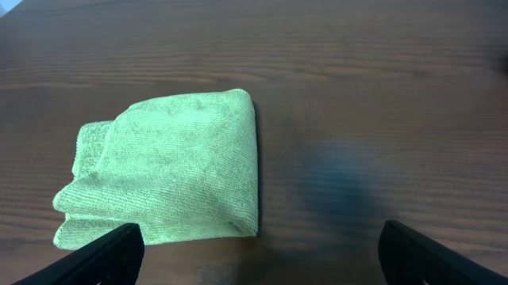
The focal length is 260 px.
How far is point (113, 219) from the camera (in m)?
0.179
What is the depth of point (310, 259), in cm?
18.1
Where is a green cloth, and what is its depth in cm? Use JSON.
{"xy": [164, 167], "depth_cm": 19.3}
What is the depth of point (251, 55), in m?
0.325
